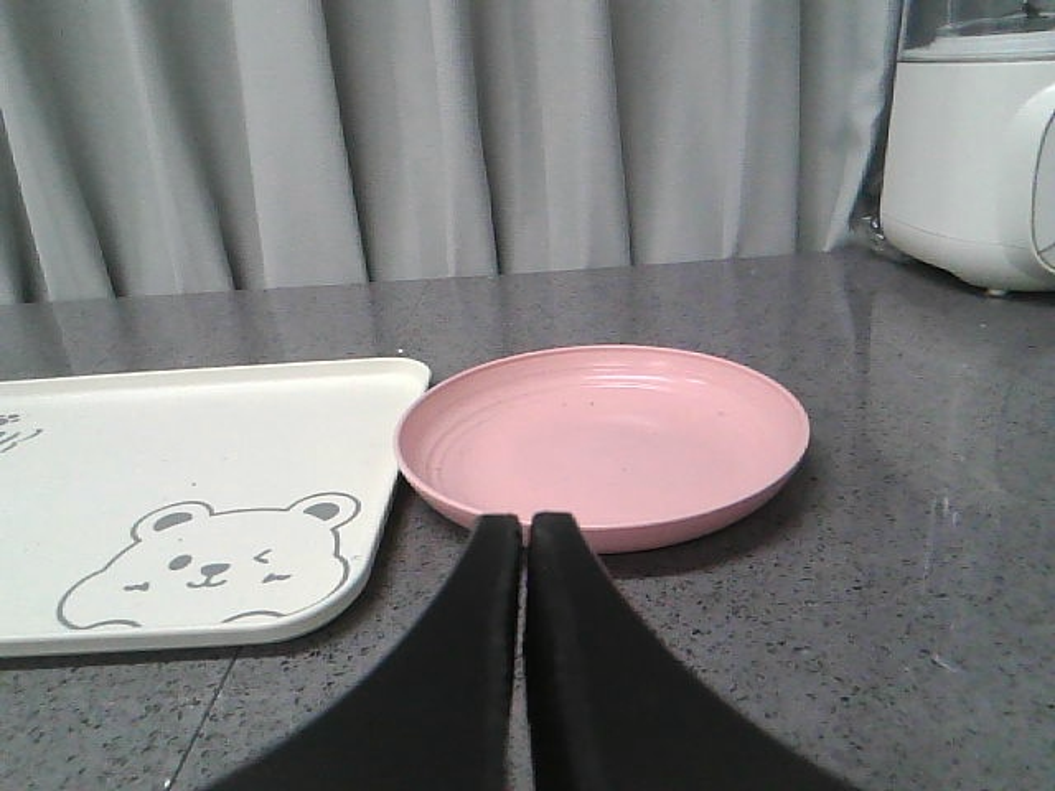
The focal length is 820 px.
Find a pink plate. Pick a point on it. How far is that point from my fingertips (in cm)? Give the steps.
Where the fingertips would meet: at (526, 575), depth ≈ 12.0 cm
Pink plate: at (661, 445), depth ≈ 41.4 cm
Forward = object depth − fingertip depth = 41.4 − 12.0 = 29.4 cm
Right of the fingertips ≈ 6.9 cm
Down from the fingertips ≈ 0.8 cm
Total distance = √(forward² + right² + down²) = √(29.4² + 6.9² + 0.8²) = 30.2 cm
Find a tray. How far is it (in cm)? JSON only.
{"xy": [203, 506], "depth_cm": 39.4}
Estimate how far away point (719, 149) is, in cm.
75.5
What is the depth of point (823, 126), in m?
0.746
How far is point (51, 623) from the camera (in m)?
0.318
